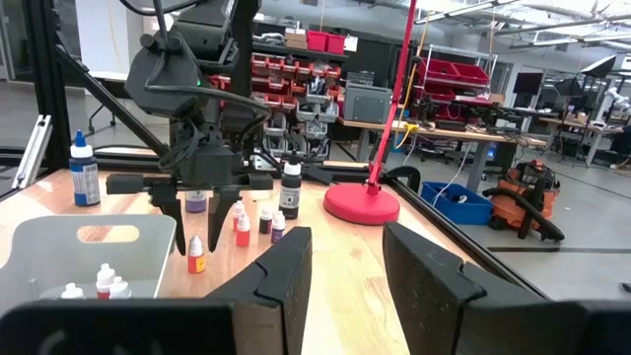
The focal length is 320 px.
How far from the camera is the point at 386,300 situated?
372mm

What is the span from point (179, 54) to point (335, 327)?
0.996ft

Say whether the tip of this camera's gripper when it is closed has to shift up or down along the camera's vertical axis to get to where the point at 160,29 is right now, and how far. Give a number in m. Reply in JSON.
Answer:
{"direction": "up", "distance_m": 0.160}

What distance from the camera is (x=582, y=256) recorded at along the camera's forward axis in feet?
8.195

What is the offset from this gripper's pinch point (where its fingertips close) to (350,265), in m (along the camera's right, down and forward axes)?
(0.035, 0.097, 0.325)

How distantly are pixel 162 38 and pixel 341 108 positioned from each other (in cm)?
236.1

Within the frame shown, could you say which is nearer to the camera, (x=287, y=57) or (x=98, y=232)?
(x=98, y=232)

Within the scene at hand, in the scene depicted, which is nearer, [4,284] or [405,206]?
[4,284]

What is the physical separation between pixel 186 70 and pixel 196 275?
0.752ft

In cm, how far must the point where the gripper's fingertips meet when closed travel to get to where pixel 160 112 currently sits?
25.3

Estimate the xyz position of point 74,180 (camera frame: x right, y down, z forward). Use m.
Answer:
(-0.375, 0.000, 0.486)

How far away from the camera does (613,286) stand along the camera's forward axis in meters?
2.134

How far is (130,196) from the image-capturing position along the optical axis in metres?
0.559

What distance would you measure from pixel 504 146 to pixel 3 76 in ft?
21.822

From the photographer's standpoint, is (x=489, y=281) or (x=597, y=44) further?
(x=597, y=44)

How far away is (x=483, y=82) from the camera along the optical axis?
4.104 meters

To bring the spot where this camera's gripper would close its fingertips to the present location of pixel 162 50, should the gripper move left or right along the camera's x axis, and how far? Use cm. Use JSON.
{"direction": "left", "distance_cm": 15.2}

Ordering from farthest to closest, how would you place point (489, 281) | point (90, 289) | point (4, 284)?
1. point (90, 289)
2. point (4, 284)
3. point (489, 281)

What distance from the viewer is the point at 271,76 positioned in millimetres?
2395

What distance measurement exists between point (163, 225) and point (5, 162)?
21.20 inches

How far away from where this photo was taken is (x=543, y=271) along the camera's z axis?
7.260 ft

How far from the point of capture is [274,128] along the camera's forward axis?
8.116ft

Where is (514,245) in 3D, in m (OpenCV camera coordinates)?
(1.605, 0.521, 2.569)

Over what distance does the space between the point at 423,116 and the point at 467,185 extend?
86.1 centimetres

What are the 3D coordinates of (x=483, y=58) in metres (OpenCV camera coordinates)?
(2.684, -1.971, 5.084)

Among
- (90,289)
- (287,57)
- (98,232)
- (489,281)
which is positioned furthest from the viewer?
(287,57)

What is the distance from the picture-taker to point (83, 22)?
175.59 inches
